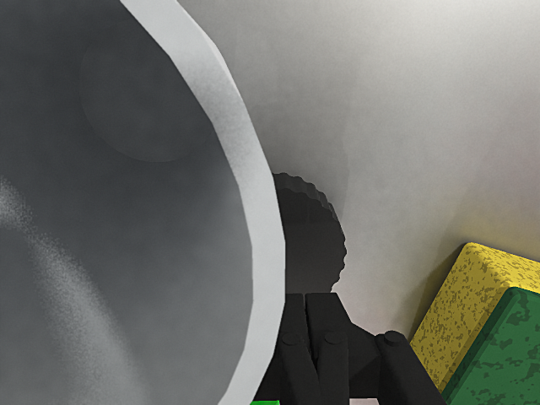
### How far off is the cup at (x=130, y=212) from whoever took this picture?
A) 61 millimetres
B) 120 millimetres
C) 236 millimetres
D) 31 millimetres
B

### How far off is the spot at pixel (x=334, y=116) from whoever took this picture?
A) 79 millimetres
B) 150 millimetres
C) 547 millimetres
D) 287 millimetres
B

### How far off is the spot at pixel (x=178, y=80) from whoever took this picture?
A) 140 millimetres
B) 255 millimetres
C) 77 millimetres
A

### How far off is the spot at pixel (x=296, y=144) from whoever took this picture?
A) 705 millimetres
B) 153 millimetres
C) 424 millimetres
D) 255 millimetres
B

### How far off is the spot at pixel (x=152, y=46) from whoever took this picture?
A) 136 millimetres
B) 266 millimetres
A

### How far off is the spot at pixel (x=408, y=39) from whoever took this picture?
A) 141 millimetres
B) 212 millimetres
A

